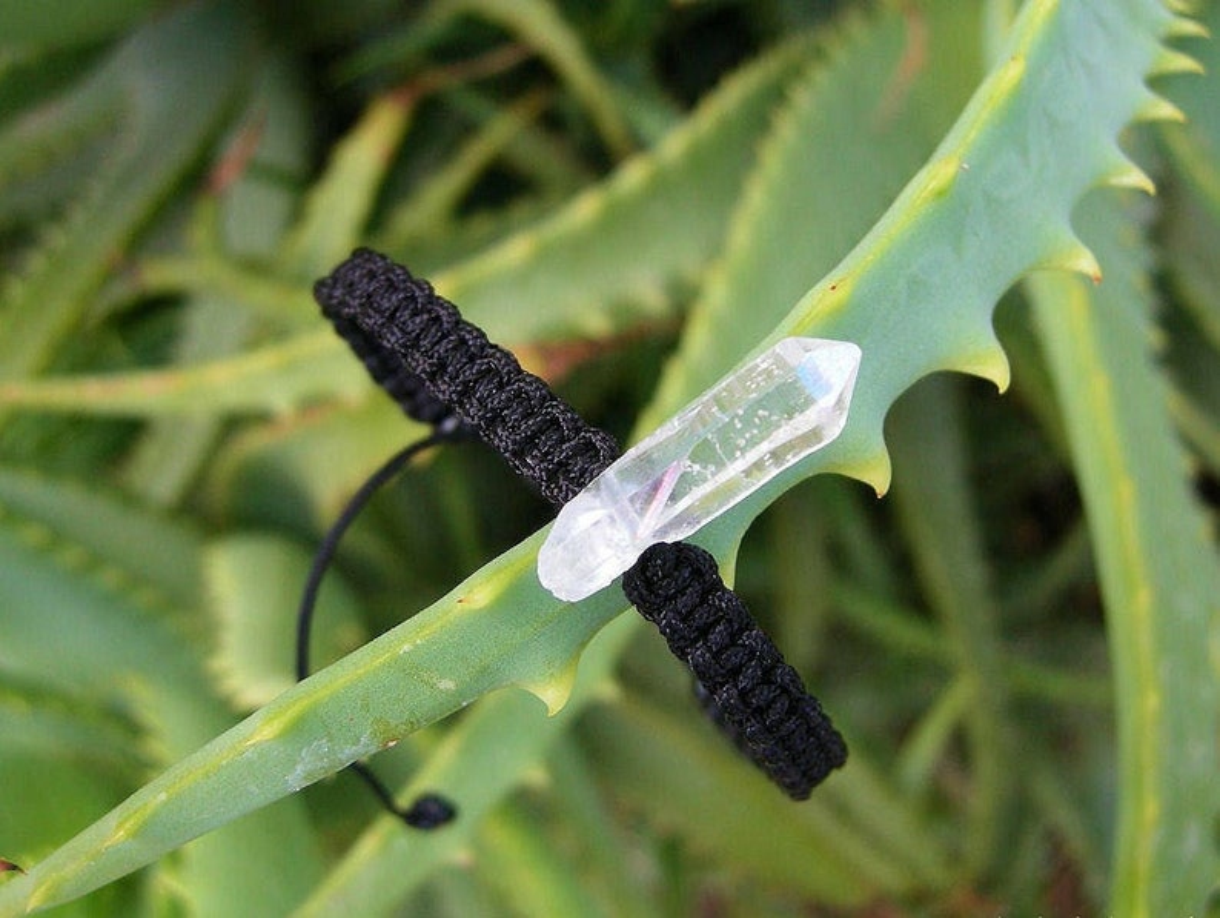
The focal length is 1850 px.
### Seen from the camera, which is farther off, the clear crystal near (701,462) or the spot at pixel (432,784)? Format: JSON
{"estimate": "spot at pixel (432,784)"}

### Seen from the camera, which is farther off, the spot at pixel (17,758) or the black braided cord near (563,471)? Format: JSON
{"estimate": "spot at pixel (17,758)"}

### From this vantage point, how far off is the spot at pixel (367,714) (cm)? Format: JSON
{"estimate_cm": 16.0}

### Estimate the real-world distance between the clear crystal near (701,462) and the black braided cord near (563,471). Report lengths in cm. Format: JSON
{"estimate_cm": 1.3}

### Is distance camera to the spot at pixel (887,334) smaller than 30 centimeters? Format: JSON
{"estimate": true}

